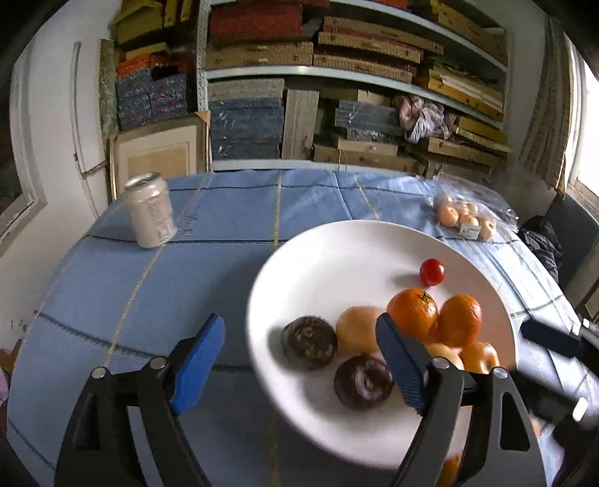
Input: Exchanging the small red tomato at <431, 269> with the dark passion fruit at <309, 340>, does the small red tomato at <431, 269> travel toward the image's right or left side?
Output: Left.
Input: Which would be the incorrect pick if the instruction was 'take the one on the right in this view', the dark passion fruit at <309, 340> or the small red tomato at <431, 269>?
Output: The dark passion fruit.
